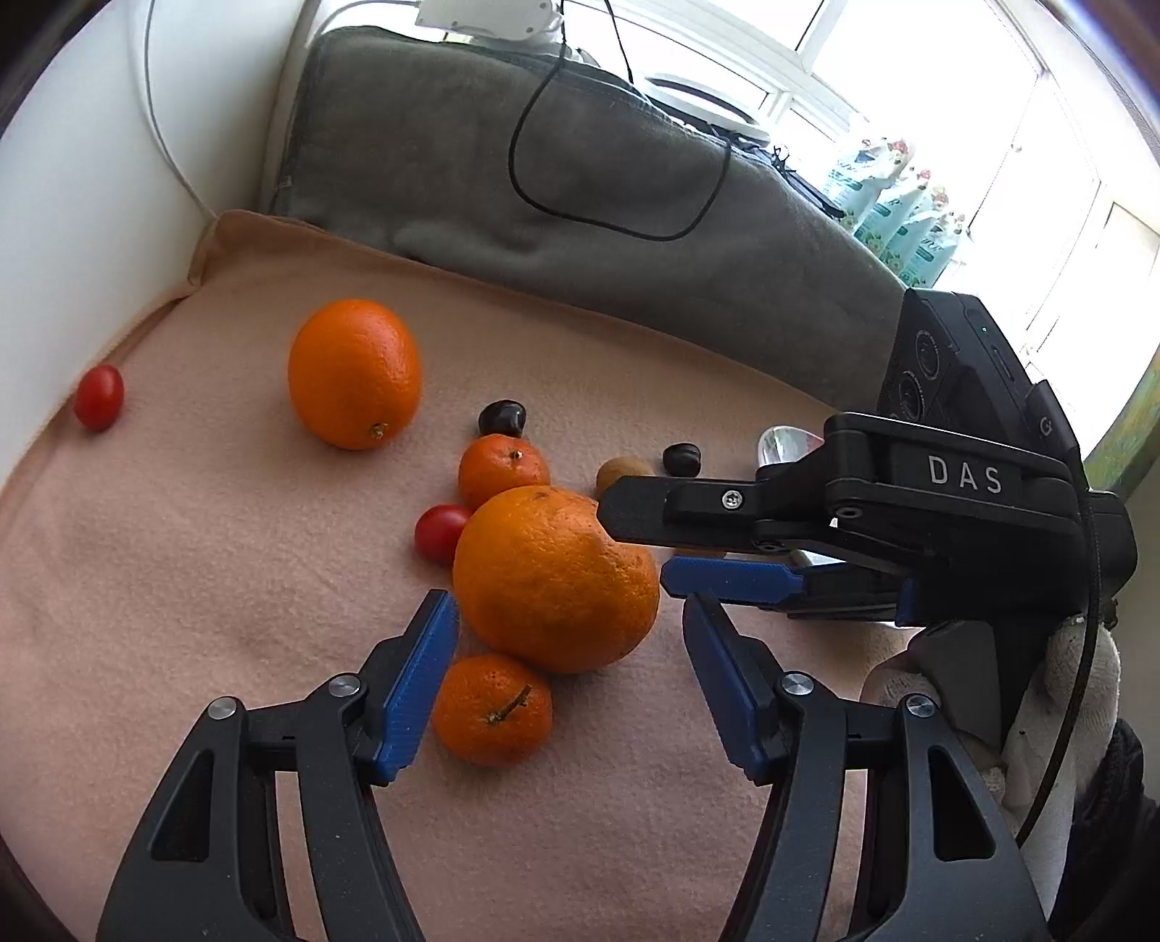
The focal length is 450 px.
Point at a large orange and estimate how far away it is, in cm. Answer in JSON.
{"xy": [545, 587], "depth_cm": 12.1}
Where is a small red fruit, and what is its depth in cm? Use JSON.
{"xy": [436, 531], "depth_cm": 16.3}
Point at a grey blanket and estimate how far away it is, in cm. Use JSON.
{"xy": [400, 129], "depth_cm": 23.3}
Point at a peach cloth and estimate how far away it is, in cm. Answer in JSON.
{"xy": [199, 551], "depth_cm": 12.4}
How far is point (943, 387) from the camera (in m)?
0.105
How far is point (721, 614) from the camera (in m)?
0.103
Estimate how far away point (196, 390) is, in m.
0.166
